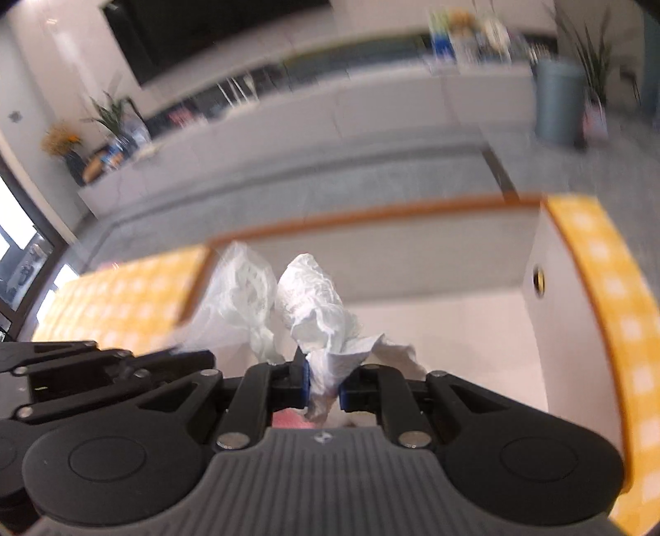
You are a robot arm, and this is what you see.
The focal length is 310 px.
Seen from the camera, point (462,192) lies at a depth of 99.9 cm.
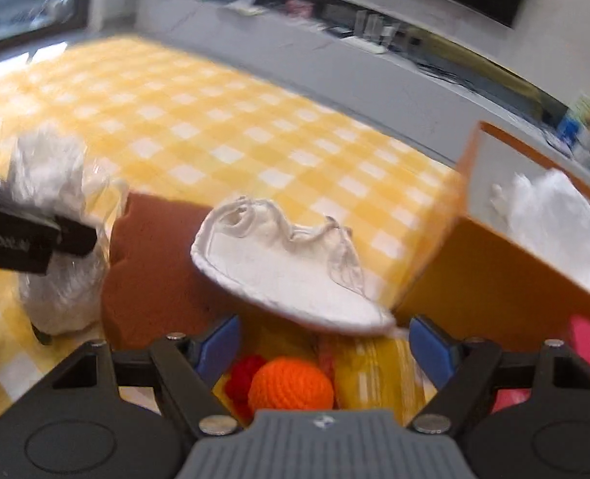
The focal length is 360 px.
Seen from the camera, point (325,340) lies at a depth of 18.9 cm.
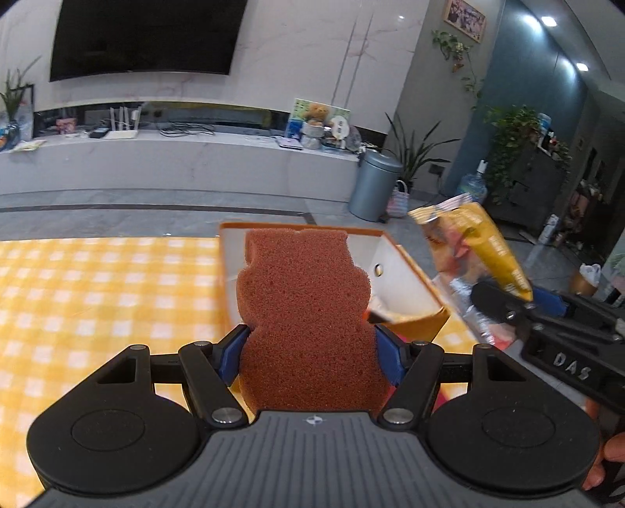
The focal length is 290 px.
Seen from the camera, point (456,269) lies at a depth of 16.7 cm.
